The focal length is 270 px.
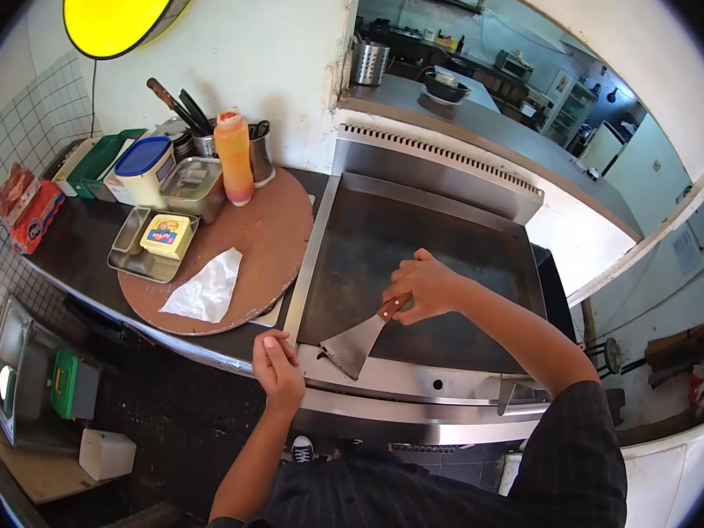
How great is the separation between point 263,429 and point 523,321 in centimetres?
39.8

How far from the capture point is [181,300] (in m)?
0.519

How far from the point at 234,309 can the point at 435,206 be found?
0.561 m

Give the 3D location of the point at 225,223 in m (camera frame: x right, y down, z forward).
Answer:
(-0.337, -0.111, 0.663)

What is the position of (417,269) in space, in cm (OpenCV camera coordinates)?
(10.3, 0.9, 42.0)

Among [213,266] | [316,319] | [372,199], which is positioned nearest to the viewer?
[316,319]

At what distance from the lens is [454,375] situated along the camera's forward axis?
51.6 centimetres

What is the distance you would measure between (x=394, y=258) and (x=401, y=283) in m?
0.195

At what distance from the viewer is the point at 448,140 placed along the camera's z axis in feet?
2.167

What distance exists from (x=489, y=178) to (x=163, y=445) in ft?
5.979

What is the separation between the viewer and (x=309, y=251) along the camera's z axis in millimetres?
551

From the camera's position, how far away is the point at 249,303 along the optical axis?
1.862 feet

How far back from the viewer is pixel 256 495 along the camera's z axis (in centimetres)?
25.9

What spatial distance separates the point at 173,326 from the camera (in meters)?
0.500

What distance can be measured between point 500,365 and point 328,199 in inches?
21.37

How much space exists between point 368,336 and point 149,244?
0.561m

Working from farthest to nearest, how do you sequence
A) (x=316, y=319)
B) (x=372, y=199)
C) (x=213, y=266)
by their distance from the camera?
1. (x=372, y=199)
2. (x=213, y=266)
3. (x=316, y=319)

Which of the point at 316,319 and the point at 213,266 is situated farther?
the point at 213,266

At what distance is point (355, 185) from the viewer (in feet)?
2.220

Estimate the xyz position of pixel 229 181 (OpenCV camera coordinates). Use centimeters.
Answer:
(-30.1, -20.8, 60.0)

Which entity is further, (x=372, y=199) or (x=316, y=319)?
(x=372, y=199)

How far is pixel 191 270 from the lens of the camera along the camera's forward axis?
576 millimetres
